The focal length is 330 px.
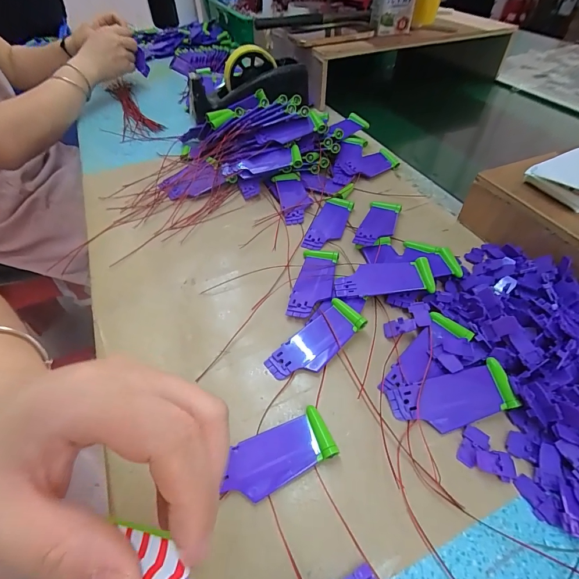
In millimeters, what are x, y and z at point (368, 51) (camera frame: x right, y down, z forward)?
(137, -414, 582)

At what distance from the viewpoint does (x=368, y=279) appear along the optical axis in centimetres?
31.7

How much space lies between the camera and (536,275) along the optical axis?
0.993ft

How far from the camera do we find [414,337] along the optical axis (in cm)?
28.6

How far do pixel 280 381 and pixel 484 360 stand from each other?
0.531ft

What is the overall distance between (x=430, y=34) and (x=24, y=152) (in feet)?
2.431

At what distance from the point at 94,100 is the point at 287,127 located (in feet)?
1.482

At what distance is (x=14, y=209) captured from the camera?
64.6cm

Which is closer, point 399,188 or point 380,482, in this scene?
point 380,482

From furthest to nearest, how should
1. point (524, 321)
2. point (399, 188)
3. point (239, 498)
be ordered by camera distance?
point (399, 188)
point (524, 321)
point (239, 498)

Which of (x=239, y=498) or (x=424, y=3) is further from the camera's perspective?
(x=424, y=3)

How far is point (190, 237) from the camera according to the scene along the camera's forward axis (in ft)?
1.288

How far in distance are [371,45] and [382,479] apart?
65.3 centimetres

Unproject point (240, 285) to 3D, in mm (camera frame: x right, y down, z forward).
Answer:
(-50, -4, 338)

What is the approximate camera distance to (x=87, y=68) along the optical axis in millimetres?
620

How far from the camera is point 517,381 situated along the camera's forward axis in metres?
0.248

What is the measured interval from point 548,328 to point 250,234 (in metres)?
0.287

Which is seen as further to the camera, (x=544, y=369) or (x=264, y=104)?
(x=264, y=104)

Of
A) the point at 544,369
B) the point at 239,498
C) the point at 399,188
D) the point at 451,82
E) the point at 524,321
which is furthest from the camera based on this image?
the point at 451,82

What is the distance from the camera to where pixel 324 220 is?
15.63 inches

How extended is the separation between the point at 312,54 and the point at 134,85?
38.5 centimetres

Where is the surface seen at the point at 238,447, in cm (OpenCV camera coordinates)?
(-3.6, 11.1, 23.5)

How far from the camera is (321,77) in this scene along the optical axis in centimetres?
59.6
